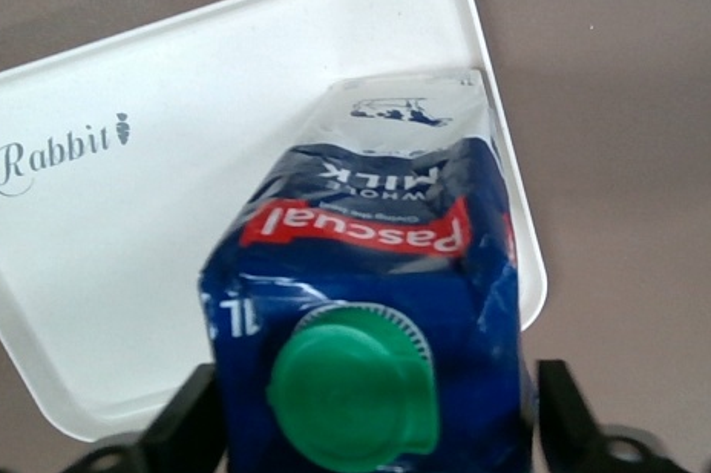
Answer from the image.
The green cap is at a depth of 11.9 cm.
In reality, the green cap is 3.5 cm wide.
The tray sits 32.6 cm from the camera.
